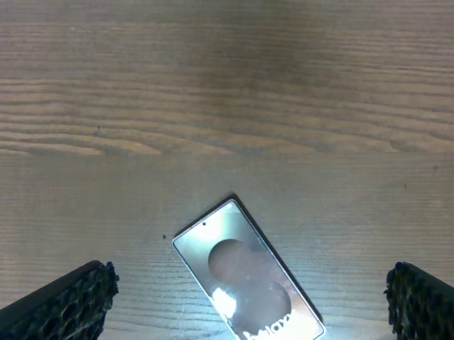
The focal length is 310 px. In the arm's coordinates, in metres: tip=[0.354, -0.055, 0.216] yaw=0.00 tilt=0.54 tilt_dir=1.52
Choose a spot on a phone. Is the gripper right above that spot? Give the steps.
Phone: pixel (236, 266)
Where the gripper would land: (243, 223)
Offset right in the picture ≈ -0.008 m
Offset up in the picture ≈ -0.042 m
Picture right, in the arm's axes = (cos(yaw), sin(yaw)) = (cos(0.00), sin(0.00)) = (1.000, 0.000)
Picture up, in the arm's axes = (-sin(yaw), cos(yaw)) = (0.000, 1.000)
Move = offset right × picture right + offset up × picture up = -0.008 × (1.000, 0.000) + (-0.042) × (0.000, 1.000) = (-0.008, -0.042) m
Goal = tip + move = (0.354, -0.055) + (-0.008, -0.042) = (0.346, -0.097) m
Distance to move = √((-0.008)² + (-0.042)²) = 0.043 m
Lined up (within 0.02 m)? 0.043 ≥ 0.02, so no
